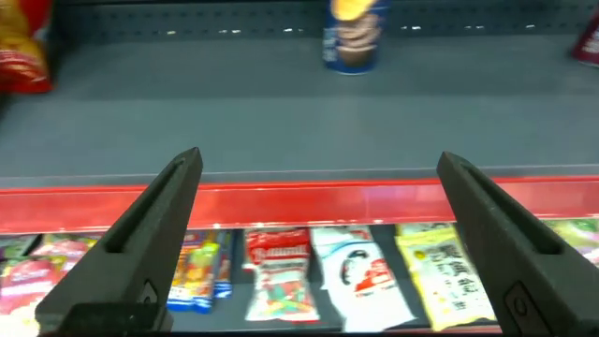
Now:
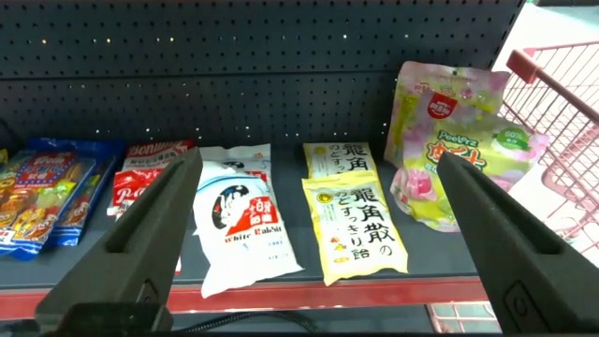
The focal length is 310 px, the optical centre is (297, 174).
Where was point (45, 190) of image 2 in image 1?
[195, 251]
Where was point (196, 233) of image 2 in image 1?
[324, 288]
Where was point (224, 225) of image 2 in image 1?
[348, 282]
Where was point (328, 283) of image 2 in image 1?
[437, 329]
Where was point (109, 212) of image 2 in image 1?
[243, 267]
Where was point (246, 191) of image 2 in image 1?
[367, 255]
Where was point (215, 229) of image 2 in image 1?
[343, 286]
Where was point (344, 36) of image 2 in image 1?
hidden
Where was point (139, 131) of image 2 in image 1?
hidden
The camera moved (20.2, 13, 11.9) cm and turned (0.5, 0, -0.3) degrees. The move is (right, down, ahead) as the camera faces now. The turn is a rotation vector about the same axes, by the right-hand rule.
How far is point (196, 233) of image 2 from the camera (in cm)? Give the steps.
In image 1: (324, 288)
Lens distortion: small
Without the rotation = (324, 288) rotated by (-0.5, 0, 0.3) degrees = (323, 291)
Shift in x = 323 - 196 = 127 px
Pixels from centre = 323 - 297 = 26 px
Depth = (focal length * move right - pixels from centre * move ahead) / shift = (310 * 20.2 - 26 * 11.9) / 127 = (6262 - 309.4) / 127 = 5952.6 / 127 = 46.9 cm
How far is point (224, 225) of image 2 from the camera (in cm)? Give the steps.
In image 1: (348, 282)
Lens distortion: small
Without the rotation = (348, 282) rotated by (-0.5, 0, 0.3) degrees = (348, 285)
Shift in x = 348 - 224 = 124 px
Pixels from centre = 348 - 297 = 51 px
Depth = (focal length * move right - pixels from centre * move ahead) / shift = (310 * 20.2 - 51 * 11.9) / 124 = (6262 - 606.9) / 124 = 5655.1 / 124 = 45.6 cm
